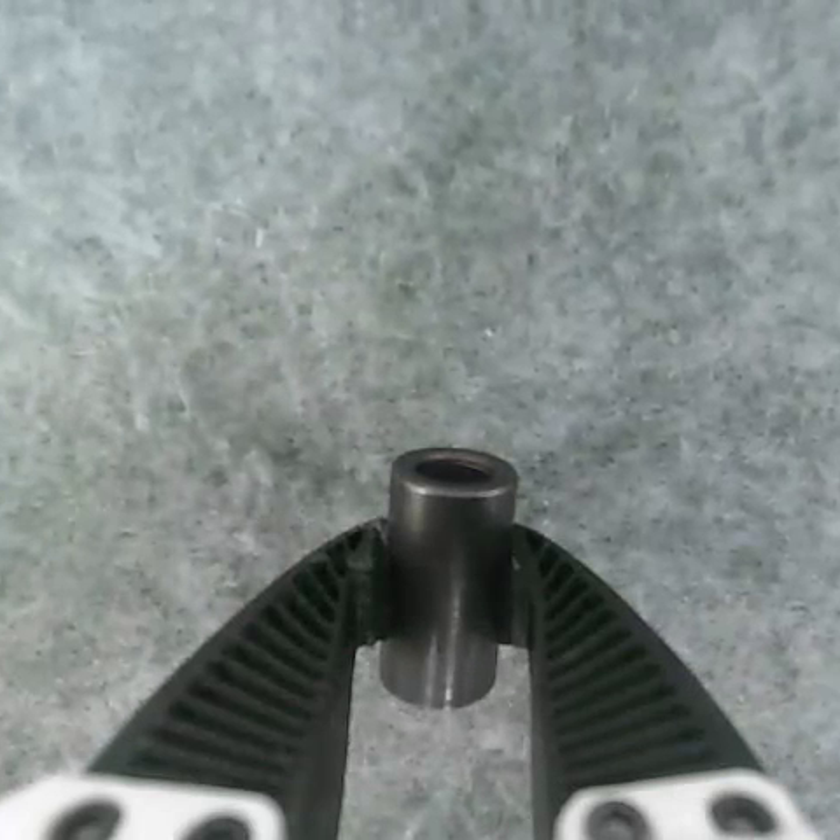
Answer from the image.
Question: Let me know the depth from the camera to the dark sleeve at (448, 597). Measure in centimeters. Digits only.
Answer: 11.3

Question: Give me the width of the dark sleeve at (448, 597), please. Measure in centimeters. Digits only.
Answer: 1.8

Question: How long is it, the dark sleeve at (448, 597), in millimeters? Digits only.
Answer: 38

